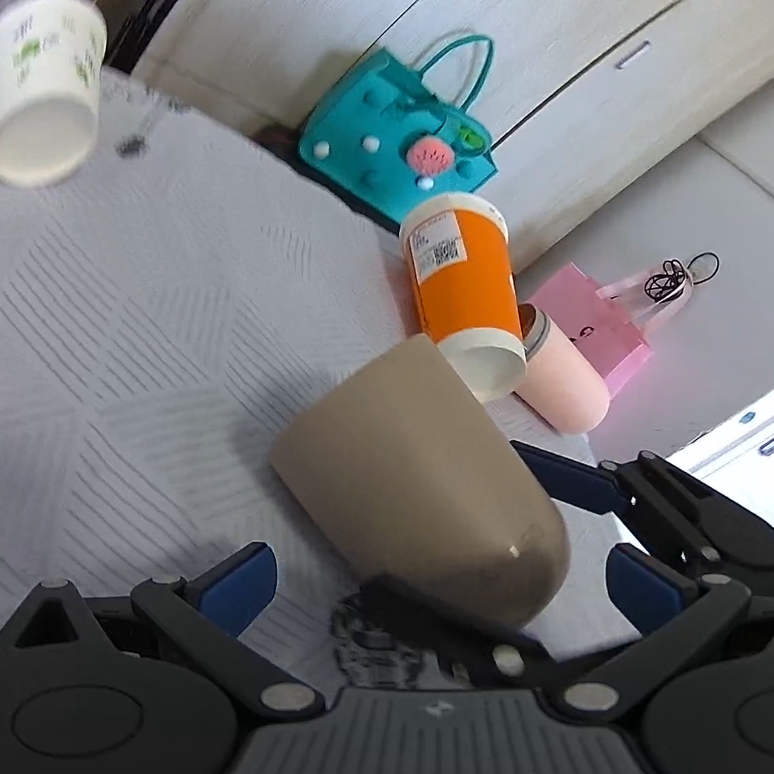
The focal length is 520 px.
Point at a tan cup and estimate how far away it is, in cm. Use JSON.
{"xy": [396, 463], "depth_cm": 15.3}
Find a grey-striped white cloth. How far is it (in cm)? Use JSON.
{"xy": [97, 351], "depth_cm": 15.5}
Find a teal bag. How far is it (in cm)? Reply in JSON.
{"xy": [381, 135], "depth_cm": 71.2}
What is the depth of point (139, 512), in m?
0.141
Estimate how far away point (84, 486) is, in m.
0.130
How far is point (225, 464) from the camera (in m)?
0.177
